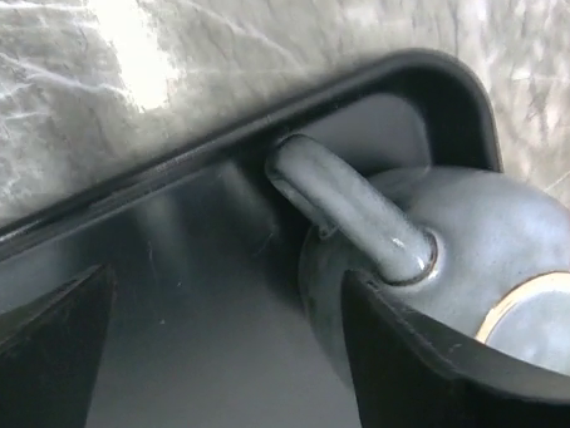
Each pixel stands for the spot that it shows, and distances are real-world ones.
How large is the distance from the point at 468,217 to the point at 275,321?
3.93 inches

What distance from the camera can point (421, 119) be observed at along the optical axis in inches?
8.56

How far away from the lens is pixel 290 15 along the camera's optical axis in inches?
7.33

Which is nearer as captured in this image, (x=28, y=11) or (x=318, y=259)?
(x=28, y=11)

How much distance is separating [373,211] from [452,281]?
30 millimetres

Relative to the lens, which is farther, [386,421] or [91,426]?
[91,426]

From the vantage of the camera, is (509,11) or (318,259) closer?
(318,259)

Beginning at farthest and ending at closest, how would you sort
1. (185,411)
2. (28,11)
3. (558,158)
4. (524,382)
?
(558,158), (185,411), (28,11), (524,382)

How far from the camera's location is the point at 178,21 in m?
0.171

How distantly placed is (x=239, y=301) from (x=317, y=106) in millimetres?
86

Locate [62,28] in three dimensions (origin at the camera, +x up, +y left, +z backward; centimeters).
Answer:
(6.2, 7.4, -15.8)

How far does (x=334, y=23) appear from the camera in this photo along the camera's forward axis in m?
0.193

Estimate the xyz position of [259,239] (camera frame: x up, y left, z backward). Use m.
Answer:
(-0.010, 0.011, -0.203)

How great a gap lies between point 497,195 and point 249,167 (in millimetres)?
89

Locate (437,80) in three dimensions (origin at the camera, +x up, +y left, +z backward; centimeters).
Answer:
(5.2, -6.0, -19.9)

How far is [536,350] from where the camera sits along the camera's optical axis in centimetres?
14.9

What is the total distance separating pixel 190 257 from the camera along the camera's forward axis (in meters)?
0.194

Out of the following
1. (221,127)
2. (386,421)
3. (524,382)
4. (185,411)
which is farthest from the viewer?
(185,411)

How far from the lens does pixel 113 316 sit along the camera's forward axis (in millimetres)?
188

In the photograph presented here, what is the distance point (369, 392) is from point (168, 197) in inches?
4.09

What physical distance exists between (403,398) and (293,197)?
10.5 cm

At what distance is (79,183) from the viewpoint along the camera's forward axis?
0.172 metres

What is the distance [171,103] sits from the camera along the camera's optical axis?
17.7 cm
